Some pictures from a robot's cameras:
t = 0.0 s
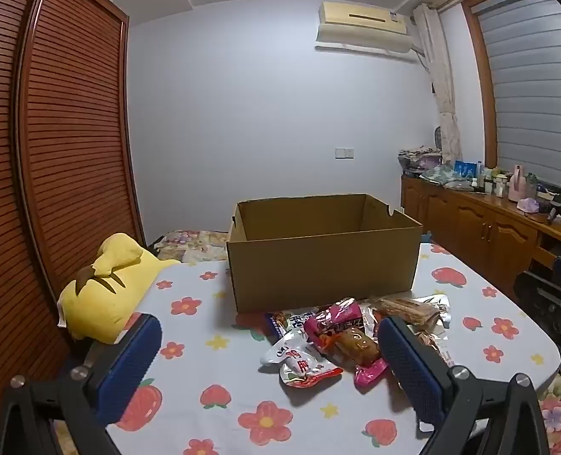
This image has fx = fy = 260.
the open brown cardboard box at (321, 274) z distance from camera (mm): 350
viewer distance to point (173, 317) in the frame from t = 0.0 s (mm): 351
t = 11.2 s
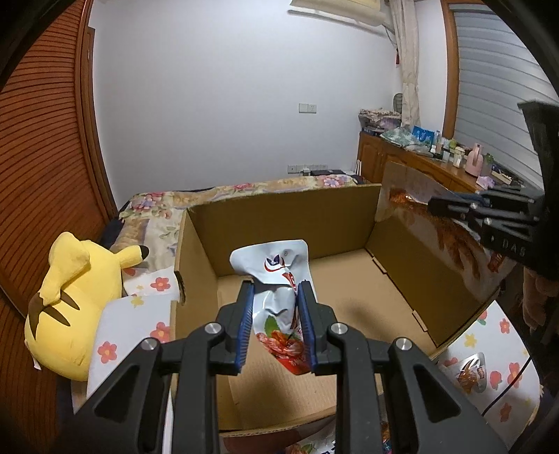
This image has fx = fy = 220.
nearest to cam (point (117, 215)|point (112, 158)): point (117, 215)
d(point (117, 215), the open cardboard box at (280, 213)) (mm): 990
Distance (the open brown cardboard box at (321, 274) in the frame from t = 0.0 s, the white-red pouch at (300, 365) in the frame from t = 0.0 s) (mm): 133
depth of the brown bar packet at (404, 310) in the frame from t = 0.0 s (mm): 307
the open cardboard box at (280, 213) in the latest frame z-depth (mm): 260
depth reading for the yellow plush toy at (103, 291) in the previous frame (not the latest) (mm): 491
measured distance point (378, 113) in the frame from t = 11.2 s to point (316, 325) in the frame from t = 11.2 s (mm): 1958
